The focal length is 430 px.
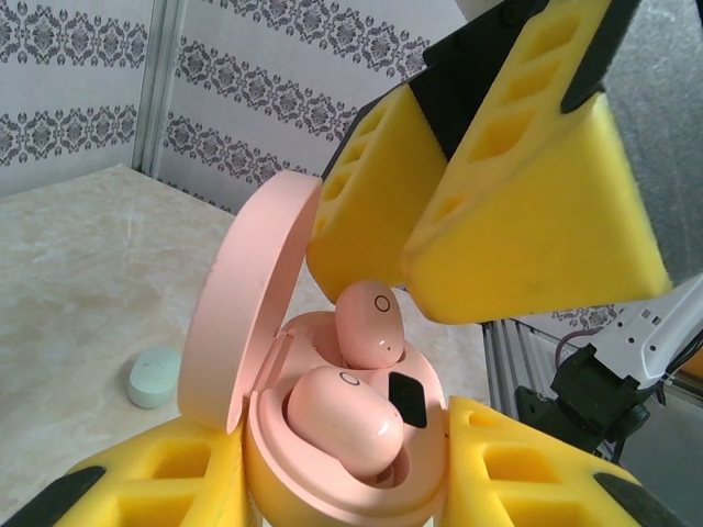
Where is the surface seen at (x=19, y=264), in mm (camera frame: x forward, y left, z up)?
(477, 363, 3)

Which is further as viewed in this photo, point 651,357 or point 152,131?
point 152,131

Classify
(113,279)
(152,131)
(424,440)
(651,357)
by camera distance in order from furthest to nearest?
(152,131)
(113,279)
(651,357)
(424,440)

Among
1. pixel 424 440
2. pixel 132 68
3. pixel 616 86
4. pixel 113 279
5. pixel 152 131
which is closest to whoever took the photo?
pixel 616 86

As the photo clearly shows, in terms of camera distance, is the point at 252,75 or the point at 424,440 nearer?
the point at 424,440

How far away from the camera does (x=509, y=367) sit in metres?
0.66

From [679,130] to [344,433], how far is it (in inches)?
2.92

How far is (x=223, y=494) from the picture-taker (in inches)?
2.43

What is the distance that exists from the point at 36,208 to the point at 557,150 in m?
0.69

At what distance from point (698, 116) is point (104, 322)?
497 mm

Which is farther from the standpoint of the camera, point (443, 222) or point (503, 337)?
point (503, 337)

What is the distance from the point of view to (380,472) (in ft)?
0.25

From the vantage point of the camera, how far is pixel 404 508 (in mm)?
70

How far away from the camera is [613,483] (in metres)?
0.06

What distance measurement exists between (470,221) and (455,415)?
1.56 inches

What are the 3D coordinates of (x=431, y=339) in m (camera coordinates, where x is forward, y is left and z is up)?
(0.645, -0.130, -0.109)

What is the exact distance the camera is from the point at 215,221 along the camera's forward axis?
0.72 metres

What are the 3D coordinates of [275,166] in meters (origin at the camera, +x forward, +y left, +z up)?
(0.796, 0.127, 0.185)

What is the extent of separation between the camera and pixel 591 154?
0.06 meters

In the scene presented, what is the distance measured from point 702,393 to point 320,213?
0.99 metres

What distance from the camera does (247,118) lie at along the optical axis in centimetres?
77.2

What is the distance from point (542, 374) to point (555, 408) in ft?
0.59

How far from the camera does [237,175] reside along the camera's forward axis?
2.687 feet
